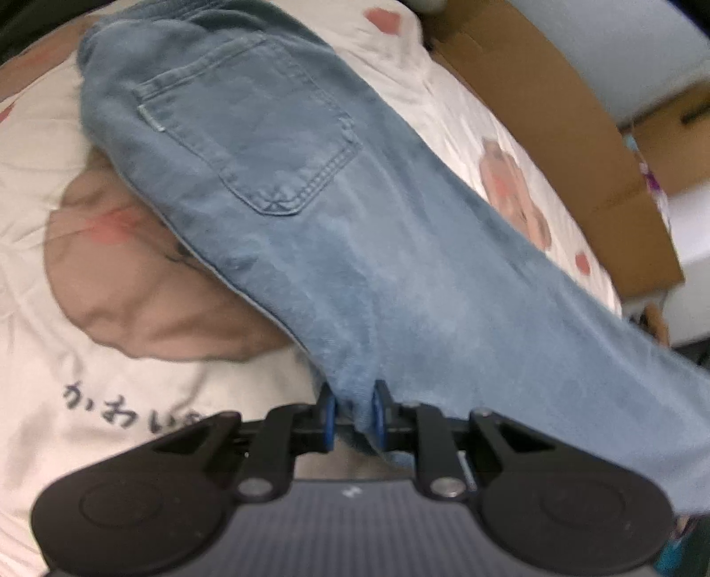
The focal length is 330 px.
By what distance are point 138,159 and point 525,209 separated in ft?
1.631

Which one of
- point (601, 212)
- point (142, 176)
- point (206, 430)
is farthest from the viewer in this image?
point (601, 212)

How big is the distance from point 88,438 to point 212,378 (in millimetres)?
86

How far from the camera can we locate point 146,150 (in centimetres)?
13.7

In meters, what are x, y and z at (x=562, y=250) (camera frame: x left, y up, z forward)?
(-0.367, 0.107, 0.484)

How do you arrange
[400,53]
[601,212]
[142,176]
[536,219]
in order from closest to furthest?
[142,176]
[400,53]
[536,219]
[601,212]

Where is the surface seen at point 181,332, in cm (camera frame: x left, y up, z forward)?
(9.7, -1.2, 16.8)

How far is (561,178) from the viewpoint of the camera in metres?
0.573

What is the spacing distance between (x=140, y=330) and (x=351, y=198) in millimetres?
153

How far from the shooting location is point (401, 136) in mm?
260

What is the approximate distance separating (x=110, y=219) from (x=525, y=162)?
0.642 m

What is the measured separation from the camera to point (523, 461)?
0.064m

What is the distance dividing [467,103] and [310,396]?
1.788ft

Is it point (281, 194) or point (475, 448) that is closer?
point (475, 448)

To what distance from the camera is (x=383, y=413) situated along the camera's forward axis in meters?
0.111

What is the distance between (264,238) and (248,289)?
1.19 inches

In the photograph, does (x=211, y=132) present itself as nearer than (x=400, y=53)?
Yes

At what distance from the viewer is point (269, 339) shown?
0.630 ft

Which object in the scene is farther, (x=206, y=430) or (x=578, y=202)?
(x=578, y=202)

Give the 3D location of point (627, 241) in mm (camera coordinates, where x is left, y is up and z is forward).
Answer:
(-612, 158, 526)

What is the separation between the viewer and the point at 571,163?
537 mm

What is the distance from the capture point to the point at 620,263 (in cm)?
56.7

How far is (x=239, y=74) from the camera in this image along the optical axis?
0.187 m
